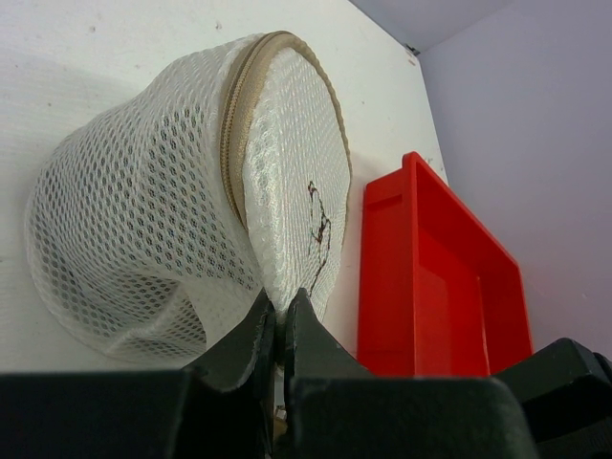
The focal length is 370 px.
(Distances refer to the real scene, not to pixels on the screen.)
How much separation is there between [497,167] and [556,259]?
20.2cm

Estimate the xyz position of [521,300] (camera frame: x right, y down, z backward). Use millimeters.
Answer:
(382, 124, -673)

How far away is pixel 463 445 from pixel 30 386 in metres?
0.037

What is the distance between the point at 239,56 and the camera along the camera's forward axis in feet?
0.423

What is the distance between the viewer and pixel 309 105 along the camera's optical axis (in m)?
0.161

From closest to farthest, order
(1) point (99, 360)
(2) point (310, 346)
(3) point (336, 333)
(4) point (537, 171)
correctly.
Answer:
(2) point (310, 346) < (1) point (99, 360) < (3) point (336, 333) < (4) point (537, 171)

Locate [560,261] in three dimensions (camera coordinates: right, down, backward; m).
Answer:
(0.447, 0.052, -0.663)

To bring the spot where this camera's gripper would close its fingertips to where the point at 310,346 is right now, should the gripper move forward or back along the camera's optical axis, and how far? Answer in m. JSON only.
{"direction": "back", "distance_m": 0.059}

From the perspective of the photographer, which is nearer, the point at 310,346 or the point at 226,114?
the point at 310,346

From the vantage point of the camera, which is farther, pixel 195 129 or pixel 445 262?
pixel 445 262

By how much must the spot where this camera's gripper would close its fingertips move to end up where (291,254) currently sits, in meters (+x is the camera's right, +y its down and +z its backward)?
(0.001, -0.016, 0.016)

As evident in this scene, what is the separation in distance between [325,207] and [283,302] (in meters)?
0.065

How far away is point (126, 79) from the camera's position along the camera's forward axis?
0.270m

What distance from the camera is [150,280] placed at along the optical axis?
6.41 inches

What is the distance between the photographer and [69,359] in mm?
204

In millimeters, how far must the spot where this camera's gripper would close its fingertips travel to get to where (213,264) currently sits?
32

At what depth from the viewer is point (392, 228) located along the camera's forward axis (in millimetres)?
419

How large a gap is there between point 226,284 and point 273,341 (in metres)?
0.061

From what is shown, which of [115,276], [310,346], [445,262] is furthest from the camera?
[445,262]

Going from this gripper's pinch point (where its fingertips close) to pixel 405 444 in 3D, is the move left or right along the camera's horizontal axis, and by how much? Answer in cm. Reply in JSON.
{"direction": "right", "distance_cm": 1.6}

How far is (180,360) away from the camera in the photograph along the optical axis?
225mm

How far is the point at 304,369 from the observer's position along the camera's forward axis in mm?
75

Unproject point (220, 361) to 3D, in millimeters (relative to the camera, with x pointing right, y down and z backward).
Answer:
(-20, 28, -80)

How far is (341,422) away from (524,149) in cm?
79.7

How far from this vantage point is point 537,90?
0.685 m

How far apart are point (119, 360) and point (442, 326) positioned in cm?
46.9

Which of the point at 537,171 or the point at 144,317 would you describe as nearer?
the point at 144,317
